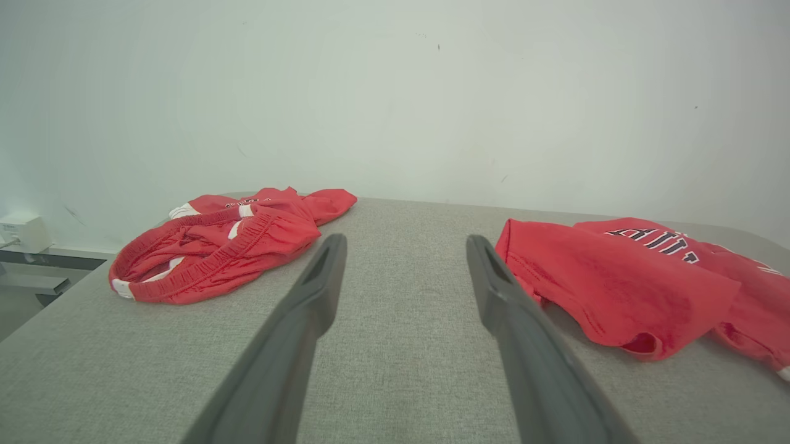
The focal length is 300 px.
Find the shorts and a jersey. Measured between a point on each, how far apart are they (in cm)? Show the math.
Shorts: at (222, 240), depth ≈ 30.9 cm
Jersey: at (617, 277), depth ≈ 27.2 cm
Difference across the image ≈ 38.7 cm
Depth difference = 30.9 − 27.2 = 3.7 cm
Total distance = √(difference across the image² + depth difference²) = √(38.7² + 3.7²) = 38.9 cm
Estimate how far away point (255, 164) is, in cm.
67.3
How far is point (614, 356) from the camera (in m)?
0.244
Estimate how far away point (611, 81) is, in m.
0.596
